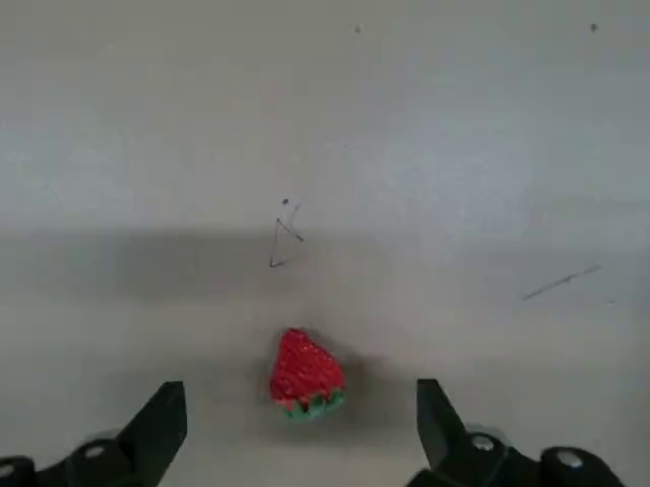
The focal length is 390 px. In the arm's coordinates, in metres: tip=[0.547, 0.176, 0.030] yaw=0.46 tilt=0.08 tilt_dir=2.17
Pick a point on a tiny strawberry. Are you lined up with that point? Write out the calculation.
Tiny strawberry: at (305, 374)
Spot straight below the gripper: (305, 378)
Offset right in the picture ≈ 0.000 m
Offset up in the picture ≈ 0.001 m
Picture right, in the arm's axes = (cos(yaw), sin(yaw)) = (cos(0.46), sin(0.46)) = (0.896, 0.444)
Picture up, in the arm's axes = (-sin(yaw), cos(yaw)) = (-0.444, 0.896)
Move = offset right × picture right + offset up × picture up = 0.000 × (0.896, 0.444) + 0.001 × (-0.444, 0.896) = (0.000, 0.001) m
Goal = tip + move = (0.547, 0.176) + (0.000, 0.001) = (0.547, 0.177) m
Length of the move = √(0.000² + 0.001²) = 0.001 m
Lined up (within 0.02 m)? 0.001 < 0.02, so yes
